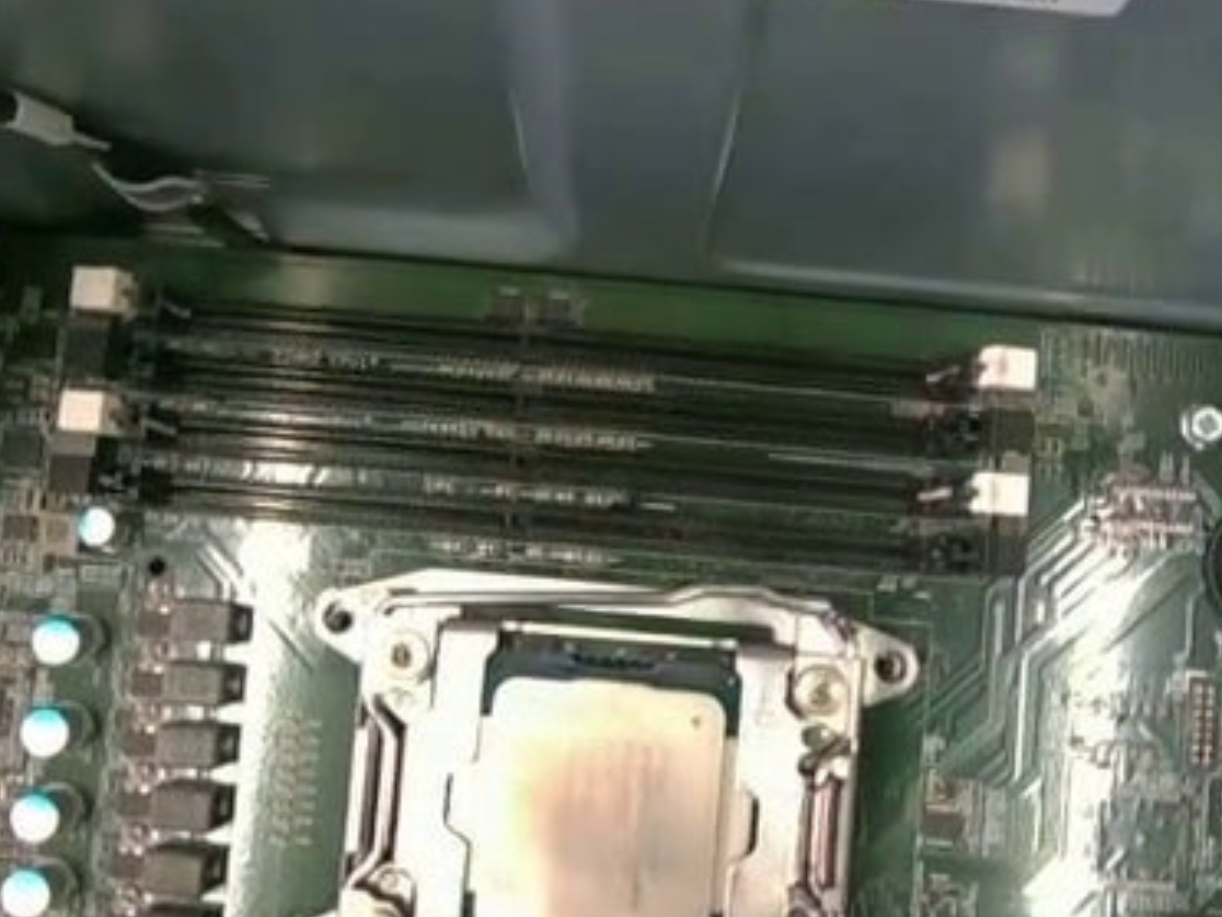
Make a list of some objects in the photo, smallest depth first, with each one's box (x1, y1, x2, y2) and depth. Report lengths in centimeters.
- black RAM slot: [138, 473, 1022, 575], 22.0 cm
- black RAM slot: [177, 424, 923, 519], 22.3 cm
- black RAM slot: [148, 398, 995, 483], 22.3 cm
- black RAM slot: [141, 362, 972, 457], 22.4 cm

